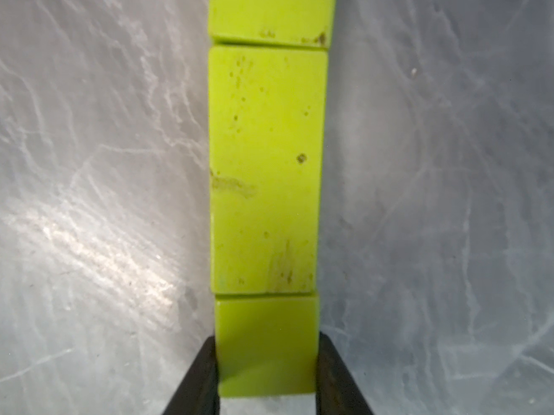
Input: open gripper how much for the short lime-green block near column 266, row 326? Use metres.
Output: roughly 0.030 metres
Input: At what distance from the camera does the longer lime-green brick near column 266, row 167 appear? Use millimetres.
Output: roughly 72 millimetres
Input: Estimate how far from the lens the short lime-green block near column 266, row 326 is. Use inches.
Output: roughly 3.2 inches
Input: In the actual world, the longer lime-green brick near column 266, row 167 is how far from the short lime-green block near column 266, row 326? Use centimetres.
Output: roughly 4.3 centimetres
